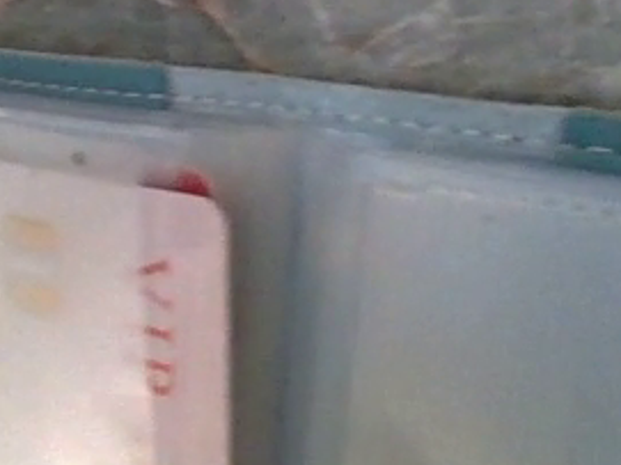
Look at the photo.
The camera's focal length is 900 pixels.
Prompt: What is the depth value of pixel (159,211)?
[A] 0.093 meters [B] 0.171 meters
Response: A

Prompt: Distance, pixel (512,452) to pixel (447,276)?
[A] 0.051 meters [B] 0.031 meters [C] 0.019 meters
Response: C

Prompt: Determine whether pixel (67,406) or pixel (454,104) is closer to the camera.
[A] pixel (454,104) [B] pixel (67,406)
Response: A

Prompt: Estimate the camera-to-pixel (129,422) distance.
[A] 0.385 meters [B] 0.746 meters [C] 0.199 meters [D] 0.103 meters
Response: D

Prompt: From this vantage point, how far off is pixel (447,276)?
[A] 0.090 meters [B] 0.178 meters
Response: A

